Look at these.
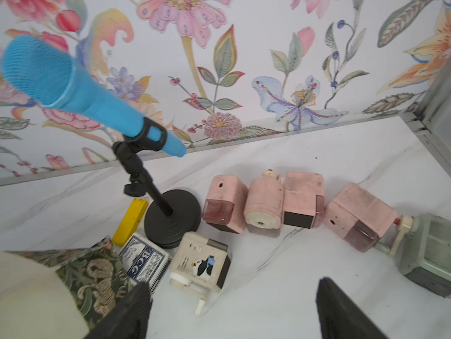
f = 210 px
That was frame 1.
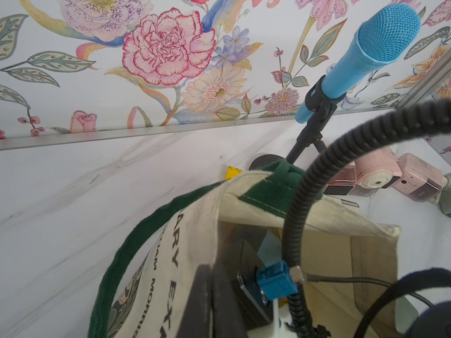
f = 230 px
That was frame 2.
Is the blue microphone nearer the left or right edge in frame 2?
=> Right.
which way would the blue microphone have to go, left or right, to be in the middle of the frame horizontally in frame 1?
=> Right.
